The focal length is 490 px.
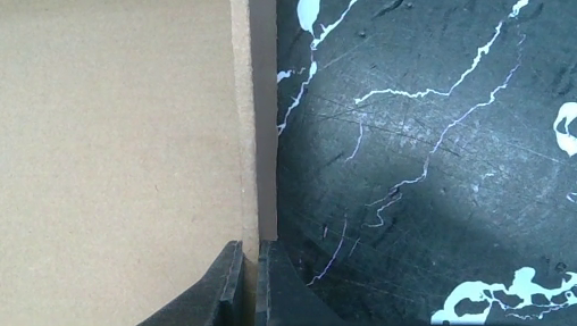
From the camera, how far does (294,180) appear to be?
0.613ft

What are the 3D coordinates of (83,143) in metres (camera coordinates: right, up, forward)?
(-0.084, 0.008, 0.201)

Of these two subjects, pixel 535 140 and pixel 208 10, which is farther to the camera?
pixel 208 10

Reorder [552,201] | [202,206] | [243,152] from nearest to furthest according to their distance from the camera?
[243,152] < [552,201] < [202,206]

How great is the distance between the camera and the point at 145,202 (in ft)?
0.643

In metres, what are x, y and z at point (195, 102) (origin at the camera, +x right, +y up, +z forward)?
(-0.036, 0.023, 0.194)

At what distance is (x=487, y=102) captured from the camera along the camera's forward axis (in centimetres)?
17.2

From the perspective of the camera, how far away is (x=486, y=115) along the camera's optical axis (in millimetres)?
172

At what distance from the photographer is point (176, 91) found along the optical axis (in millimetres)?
195

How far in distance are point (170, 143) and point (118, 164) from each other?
0.024m

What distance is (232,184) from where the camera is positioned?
191mm

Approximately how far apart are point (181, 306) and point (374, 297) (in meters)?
0.105

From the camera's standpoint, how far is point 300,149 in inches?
7.35

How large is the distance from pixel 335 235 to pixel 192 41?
0.093 m

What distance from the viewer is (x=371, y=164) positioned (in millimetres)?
181

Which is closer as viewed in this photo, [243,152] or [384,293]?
[243,152]

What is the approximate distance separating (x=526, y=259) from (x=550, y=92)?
0.057 metres

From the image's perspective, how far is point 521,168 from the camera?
169 millimetres

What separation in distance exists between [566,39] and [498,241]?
0.071 m

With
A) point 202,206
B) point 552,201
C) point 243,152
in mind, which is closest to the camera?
point 243,152

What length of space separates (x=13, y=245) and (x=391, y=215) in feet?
0.520

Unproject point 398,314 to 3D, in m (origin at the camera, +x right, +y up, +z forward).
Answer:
(0.040, -0.055, 0.177)
